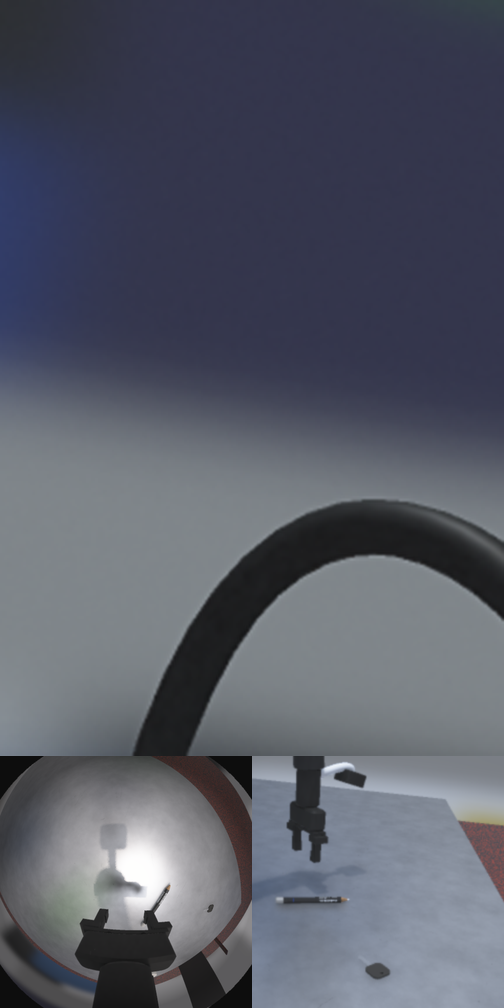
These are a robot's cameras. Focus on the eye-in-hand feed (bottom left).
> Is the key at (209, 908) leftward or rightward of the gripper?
Right
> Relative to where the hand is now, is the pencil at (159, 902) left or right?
Right
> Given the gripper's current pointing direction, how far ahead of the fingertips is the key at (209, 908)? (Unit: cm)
Approximately 6 cm
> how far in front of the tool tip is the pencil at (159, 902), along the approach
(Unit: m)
Approximately 0.05 m
